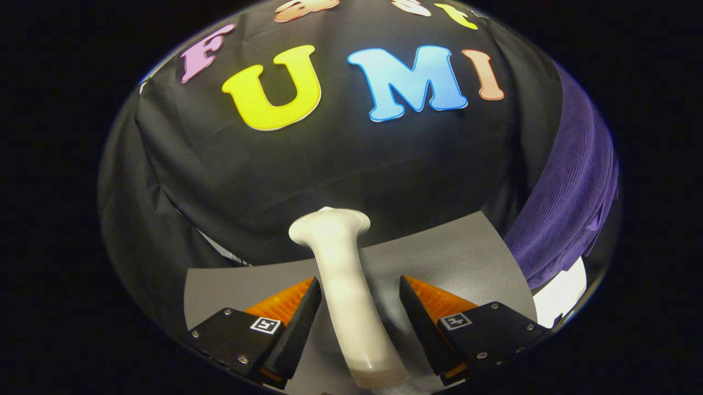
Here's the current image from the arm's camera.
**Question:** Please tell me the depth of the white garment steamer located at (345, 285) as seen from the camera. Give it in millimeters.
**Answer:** 131

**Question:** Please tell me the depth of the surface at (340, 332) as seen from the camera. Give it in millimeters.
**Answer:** 100

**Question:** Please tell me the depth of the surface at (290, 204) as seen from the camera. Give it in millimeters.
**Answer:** 619

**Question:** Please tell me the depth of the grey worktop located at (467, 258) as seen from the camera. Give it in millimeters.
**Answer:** 155

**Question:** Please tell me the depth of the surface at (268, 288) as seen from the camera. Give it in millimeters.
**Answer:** 180

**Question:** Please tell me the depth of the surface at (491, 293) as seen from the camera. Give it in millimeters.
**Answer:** 116

